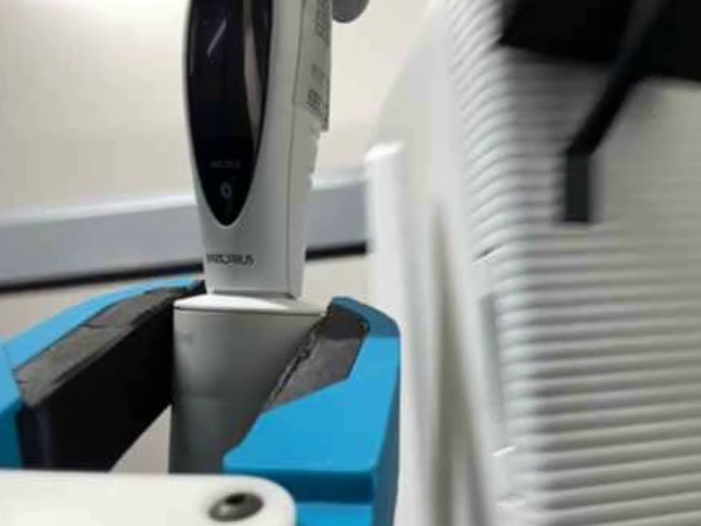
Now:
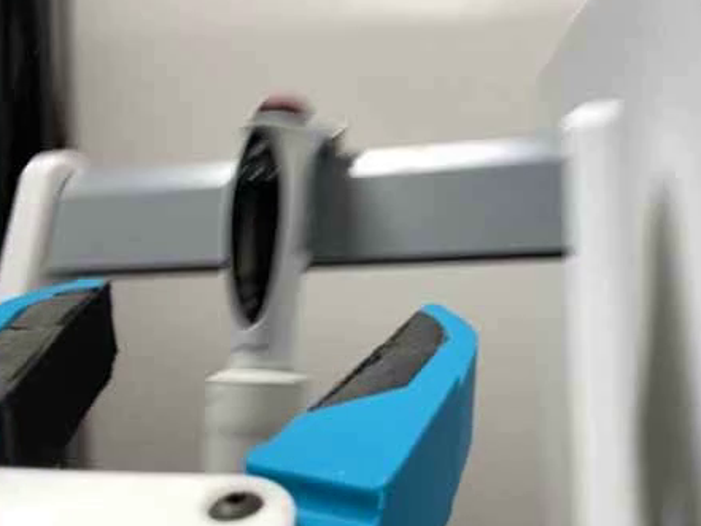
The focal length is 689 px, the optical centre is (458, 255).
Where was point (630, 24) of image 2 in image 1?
[409, 97]
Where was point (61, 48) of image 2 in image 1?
out of view
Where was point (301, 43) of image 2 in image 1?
[146, 147]
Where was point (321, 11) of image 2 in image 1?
[167, 119]
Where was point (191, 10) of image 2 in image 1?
[32, 118]
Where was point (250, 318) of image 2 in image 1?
moved
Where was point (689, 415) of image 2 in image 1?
[459, 358]
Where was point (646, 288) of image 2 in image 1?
[432, 281]
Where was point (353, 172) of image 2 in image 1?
hidden
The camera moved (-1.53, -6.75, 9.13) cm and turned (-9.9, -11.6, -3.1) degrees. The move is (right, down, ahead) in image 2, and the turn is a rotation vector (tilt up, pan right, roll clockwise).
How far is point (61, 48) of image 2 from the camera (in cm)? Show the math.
In image 1: out of view, so can't triangulate
Depth by eye ≈ 107.8 cm
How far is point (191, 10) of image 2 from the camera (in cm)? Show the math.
In image 1: (32, 118)
Lens distortion: too large to triangulate
Depth by eye ≈ 103.5 cm
